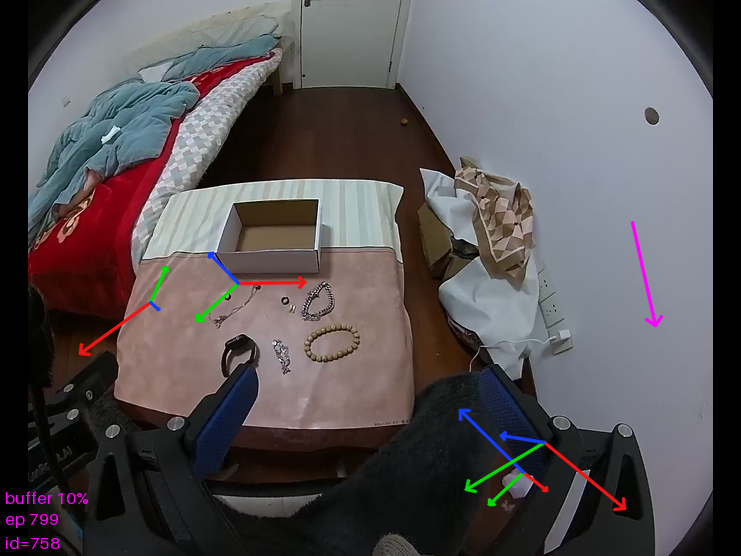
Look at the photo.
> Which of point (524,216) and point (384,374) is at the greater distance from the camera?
From the camera's viewpoint, the farther of point (524,216) and point (384,374) is point (524,216).
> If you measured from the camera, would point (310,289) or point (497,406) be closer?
Between point (310,289) and point (497,406), the one closer to the camera is point (497,406).
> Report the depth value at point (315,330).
The distance between the camera and point (315,330) comes out to 41.9 centimetres.
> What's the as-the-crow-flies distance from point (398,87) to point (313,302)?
The distance separating point (398,87) and point (313,302) is roughly 237.9 centimetres.
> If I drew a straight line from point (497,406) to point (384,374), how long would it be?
In the real scene, point (497,406) and point (384,374) are separated by 32.4 centimetres, point to point.
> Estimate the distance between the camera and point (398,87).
The distance between the lens and point (398,87) is 187.1 centimetres.
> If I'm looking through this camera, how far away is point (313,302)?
The z-distance from the camera to point (313,302) is 44.1 centimetres.
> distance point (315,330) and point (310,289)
A string stretched from point (315,330) to point (310,289) would measure 7.5 centimetres.
